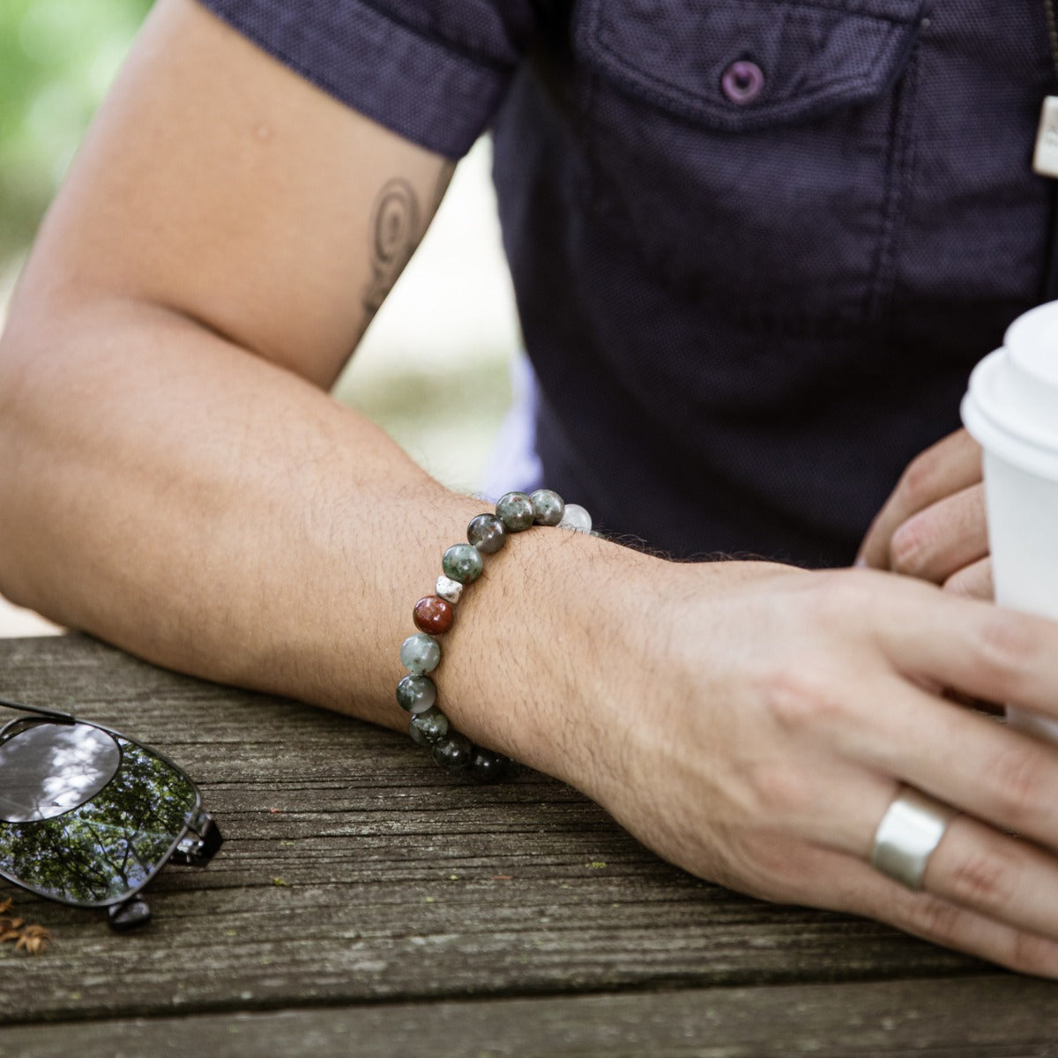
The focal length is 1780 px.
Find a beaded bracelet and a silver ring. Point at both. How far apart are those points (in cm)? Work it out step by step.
Beaded bracelet: at (443, 615), depth ~ 45.1 cm
Silver ring: at (909, 836), depth ~ 38.4 cm
Offset in the image plane ~ 11.3 cm
Depth offset = 45.1 - 38.4 = 6.7 cm
Distance = sqrt(offset in the image plane**2 + depth offset**2) = sqrt(11.3**2 + 6.7**2) = 13.1 cm
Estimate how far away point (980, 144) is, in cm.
57.1
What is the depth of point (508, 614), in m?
0.448
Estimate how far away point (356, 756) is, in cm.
45.9
